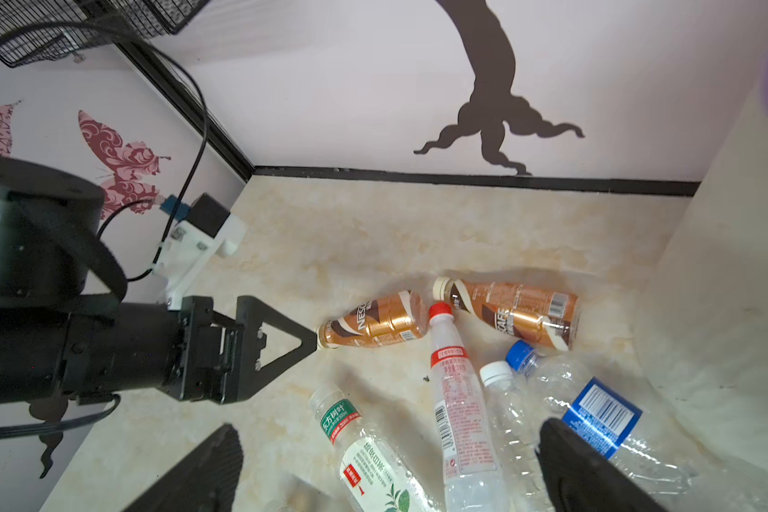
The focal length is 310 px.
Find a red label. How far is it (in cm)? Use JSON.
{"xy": [454, 350], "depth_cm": 34.3}
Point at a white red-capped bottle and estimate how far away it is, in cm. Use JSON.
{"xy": [476, 496], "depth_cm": 26.2}
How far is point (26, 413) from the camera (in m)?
0.504
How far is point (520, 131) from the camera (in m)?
0.451
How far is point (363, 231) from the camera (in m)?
0.532
